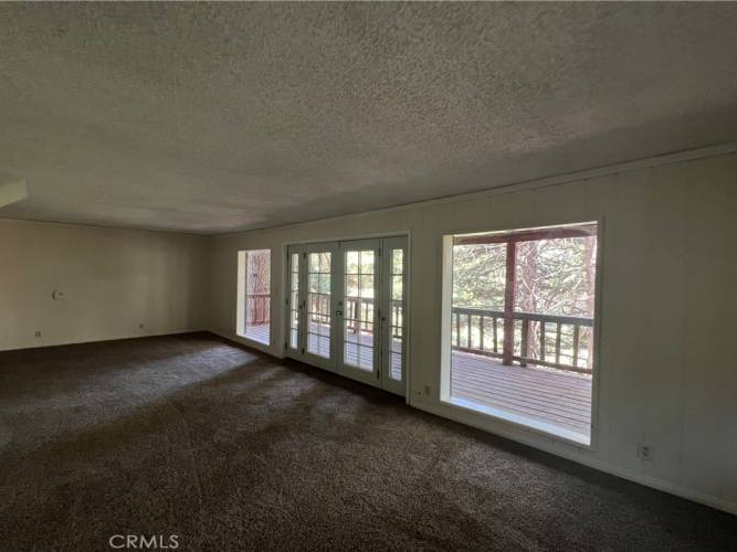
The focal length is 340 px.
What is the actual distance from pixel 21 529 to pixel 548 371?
5.64 meters

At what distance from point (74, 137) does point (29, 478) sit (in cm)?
233

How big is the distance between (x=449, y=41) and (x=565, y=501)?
2.71 metres

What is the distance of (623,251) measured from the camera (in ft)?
7.96

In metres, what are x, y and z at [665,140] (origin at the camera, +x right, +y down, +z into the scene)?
(1.79, -0.81, 1.97)

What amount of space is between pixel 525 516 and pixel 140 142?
3337mm

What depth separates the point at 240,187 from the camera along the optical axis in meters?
3.22

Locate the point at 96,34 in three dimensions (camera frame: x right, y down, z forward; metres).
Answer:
(-0.92, -0.82, 1.17)

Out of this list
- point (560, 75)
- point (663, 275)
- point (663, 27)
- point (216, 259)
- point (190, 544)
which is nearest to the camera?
point (663, 27)

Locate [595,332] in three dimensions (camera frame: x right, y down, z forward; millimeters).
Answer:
(1755, 439, 2558)

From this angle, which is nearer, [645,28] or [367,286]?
[645,28]

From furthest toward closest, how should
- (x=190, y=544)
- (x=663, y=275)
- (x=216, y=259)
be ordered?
(x=216, y=259), (x=663, y=275), (x=190, y=544)

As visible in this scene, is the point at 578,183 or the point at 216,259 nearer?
the point at 578,183

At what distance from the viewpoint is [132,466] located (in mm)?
2577

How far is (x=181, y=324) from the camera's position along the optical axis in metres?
7.79

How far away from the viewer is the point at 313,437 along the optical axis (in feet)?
9.95

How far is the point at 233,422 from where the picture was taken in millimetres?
3314

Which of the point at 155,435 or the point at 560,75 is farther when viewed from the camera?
the point at 155,435

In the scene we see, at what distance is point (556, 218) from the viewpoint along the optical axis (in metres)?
2.75

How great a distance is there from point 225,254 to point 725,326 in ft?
24.6

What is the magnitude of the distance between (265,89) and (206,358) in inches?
204

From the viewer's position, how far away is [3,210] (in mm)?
4976

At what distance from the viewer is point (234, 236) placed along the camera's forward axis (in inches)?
278
